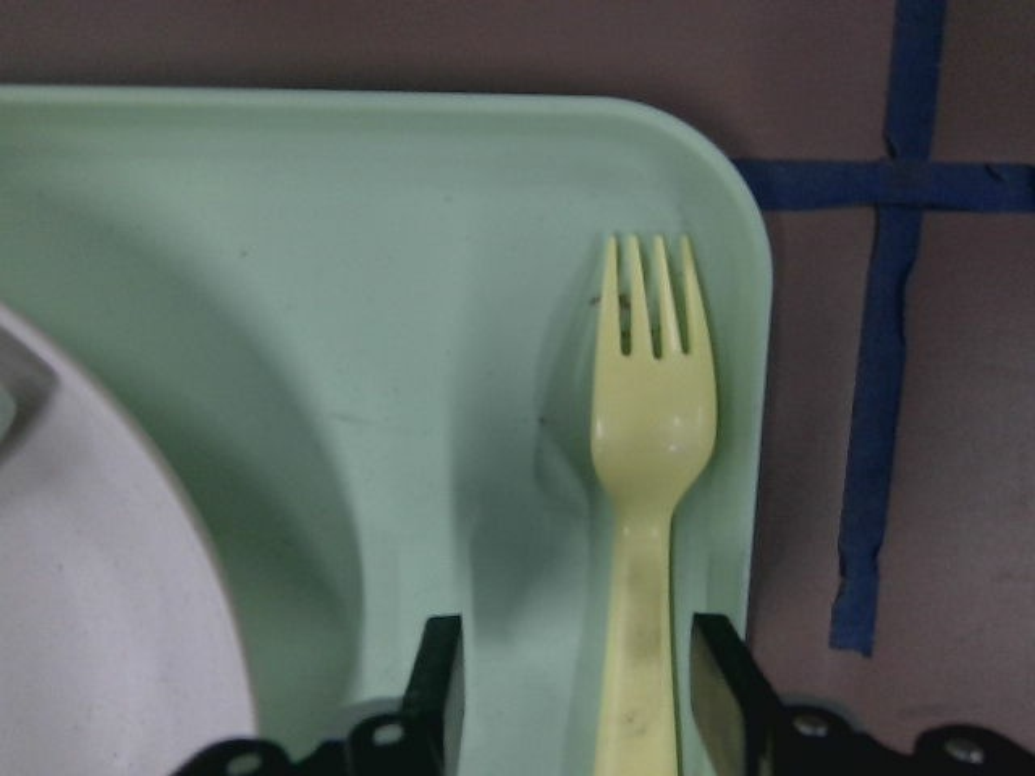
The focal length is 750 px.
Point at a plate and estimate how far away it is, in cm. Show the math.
Position in the image: (332, 291)
Edge pixels: (375, 697), (387, 94)
Apparent size = √((387 − 375)² + (697 − 94)²) = 603 px
Real size ≈ 12.8 cm
Depth = focal length × real size / apparent size = 750 × 12.8 / 603 = 15.9 cm
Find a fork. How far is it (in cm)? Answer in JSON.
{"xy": [652, 432], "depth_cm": 15.1}
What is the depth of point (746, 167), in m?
0.154
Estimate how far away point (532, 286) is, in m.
0.156
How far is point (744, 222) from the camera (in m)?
0.145
